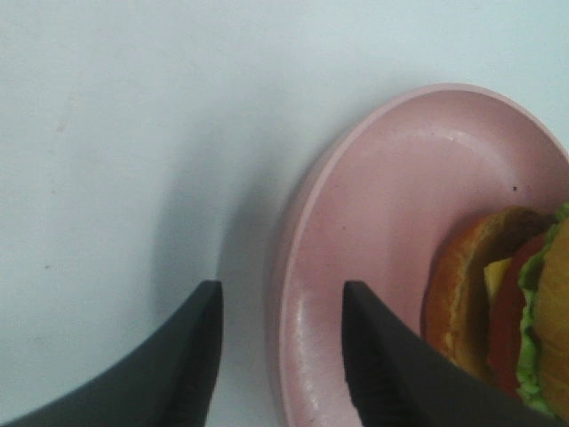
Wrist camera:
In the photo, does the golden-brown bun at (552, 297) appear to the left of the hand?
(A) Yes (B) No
B

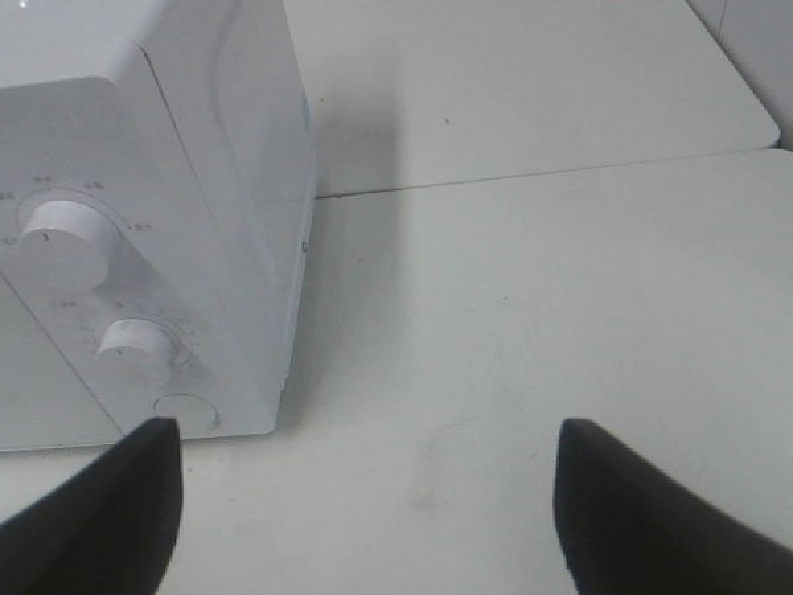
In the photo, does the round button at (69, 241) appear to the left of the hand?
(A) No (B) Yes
B

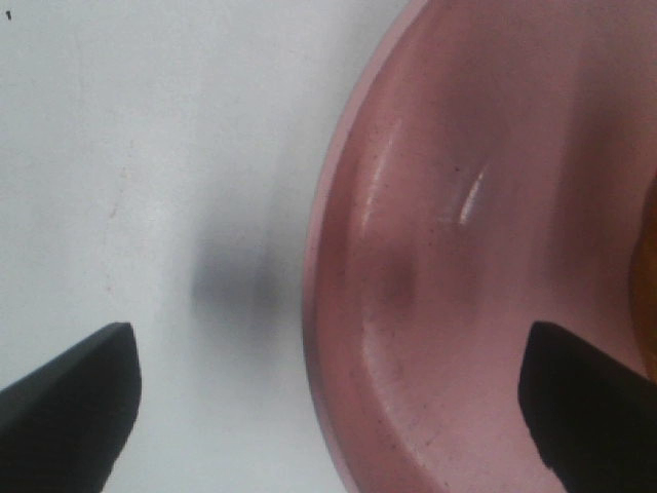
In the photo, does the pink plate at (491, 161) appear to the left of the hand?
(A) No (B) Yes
A

